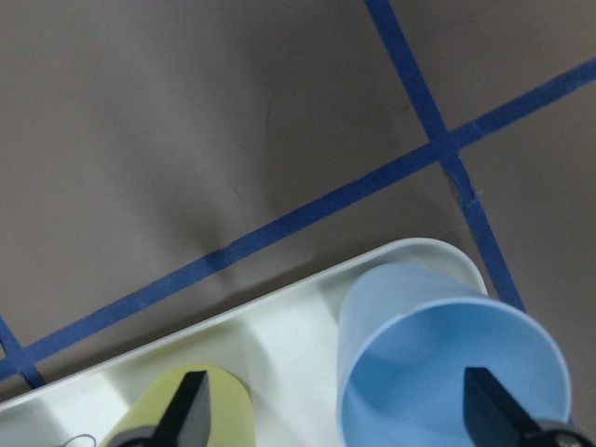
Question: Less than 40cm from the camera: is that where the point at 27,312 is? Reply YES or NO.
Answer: YES

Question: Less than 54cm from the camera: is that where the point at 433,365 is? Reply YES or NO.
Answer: YES

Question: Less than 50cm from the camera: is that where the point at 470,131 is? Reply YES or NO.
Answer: YES

